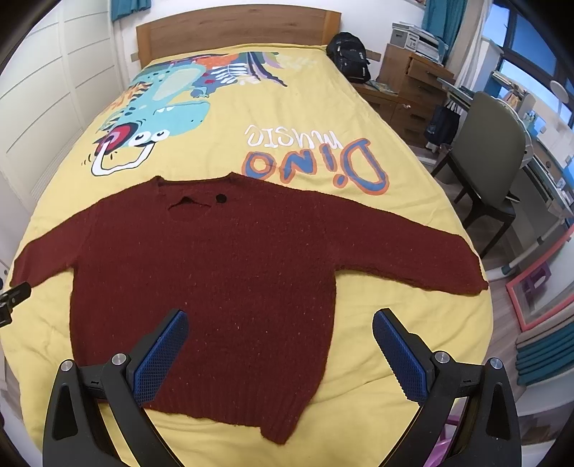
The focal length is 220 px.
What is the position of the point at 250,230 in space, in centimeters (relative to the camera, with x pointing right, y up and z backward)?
(-5.6, 2.7, -38.0)

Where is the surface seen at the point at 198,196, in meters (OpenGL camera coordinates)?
(-0.166, 0.098, -0.411)

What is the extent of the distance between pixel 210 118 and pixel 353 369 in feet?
2.525

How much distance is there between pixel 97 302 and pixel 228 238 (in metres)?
0.282

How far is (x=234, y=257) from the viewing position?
0.354 metres

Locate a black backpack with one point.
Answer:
(349, 55)

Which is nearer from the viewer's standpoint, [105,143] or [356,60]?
[105,143]

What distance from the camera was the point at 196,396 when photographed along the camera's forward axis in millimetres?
240

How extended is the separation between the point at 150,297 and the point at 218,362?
0.152m

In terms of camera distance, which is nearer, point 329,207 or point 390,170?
point 329,207

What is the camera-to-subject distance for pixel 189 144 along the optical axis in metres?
0.526

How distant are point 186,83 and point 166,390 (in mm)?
1277

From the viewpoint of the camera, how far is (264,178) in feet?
1.507

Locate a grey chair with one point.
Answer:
(495, 162)

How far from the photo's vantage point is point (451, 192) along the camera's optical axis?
132.9 cm

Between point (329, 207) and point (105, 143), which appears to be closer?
point (329, 207)

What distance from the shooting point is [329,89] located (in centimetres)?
86.3

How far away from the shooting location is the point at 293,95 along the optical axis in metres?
0.766

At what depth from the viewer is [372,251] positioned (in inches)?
14.65

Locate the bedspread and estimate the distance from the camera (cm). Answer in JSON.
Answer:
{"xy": [323, 119], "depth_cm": 65.8}
